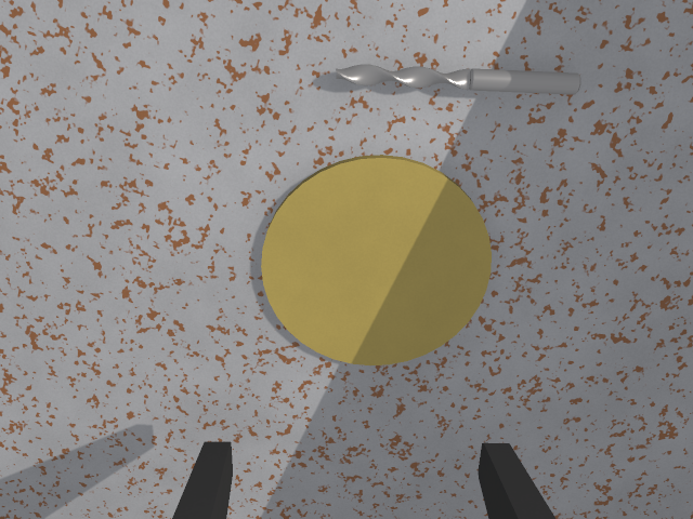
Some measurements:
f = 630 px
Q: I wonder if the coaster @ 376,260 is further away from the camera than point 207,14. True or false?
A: True.
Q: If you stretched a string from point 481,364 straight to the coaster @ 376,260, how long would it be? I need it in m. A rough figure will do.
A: Approx. 0.07 m.
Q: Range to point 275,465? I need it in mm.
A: Approx. 293 mm.
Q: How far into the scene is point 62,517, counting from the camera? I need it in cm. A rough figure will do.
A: Approx. 30 cm.
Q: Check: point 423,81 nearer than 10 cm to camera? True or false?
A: False.
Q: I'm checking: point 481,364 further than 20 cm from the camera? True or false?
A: True.
